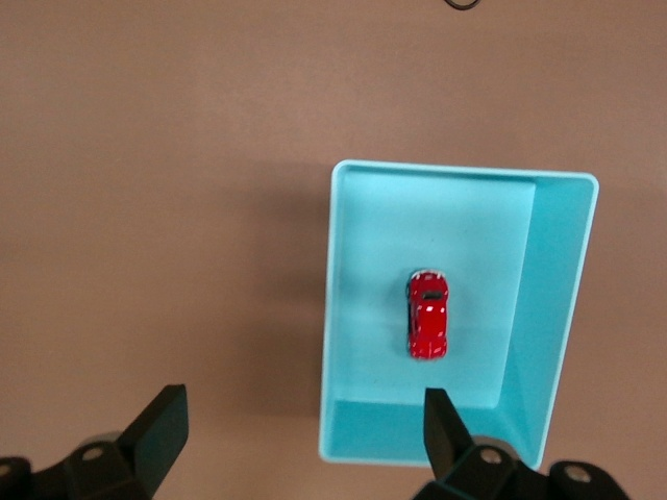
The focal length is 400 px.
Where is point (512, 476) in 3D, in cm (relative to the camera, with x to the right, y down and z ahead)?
(4.3, 5.5, 9.8)

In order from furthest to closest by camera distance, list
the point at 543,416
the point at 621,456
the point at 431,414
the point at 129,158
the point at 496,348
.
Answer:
the point at 621,456 → the point at 496,348 → the point at 129,158 → the point at 543,416 → the point at 431,414

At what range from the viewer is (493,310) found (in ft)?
1.62

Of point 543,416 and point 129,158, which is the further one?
point 129,158

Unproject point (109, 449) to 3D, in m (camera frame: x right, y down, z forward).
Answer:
(-0.062, 0.054, 0.109)

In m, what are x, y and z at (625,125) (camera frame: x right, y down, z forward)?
(0.322, -0.140, 0.444)

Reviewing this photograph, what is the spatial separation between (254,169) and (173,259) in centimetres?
15.0

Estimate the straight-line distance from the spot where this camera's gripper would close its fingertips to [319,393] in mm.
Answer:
386

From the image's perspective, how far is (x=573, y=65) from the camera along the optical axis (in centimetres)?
43.1

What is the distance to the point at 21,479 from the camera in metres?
0.10

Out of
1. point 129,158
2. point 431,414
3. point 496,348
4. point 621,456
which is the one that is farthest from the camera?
point 621,456

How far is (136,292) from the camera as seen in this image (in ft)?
1.64

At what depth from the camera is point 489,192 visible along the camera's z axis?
46.1cm

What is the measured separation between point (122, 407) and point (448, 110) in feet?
1.84

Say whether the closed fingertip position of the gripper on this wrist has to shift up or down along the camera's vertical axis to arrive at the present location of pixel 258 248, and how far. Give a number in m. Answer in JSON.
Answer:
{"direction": "up", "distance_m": 0.064}

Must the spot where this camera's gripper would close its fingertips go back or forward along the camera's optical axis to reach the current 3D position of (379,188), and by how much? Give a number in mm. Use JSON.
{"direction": "forward", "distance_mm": 300}

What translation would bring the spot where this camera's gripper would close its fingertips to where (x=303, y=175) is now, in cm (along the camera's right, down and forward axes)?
(-2.6, -14.7, 29.9)

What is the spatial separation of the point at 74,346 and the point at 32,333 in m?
0.06

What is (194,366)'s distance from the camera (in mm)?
522

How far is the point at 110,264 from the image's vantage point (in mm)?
492

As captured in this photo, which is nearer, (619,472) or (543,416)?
(543,416)

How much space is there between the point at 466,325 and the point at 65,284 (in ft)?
1.65

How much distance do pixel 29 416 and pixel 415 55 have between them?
0.67 m

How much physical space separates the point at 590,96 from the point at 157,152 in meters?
0.49

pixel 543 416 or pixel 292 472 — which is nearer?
pixel 543 416

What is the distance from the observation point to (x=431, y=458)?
13.6 centimetres

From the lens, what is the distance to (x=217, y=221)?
477 millimetres
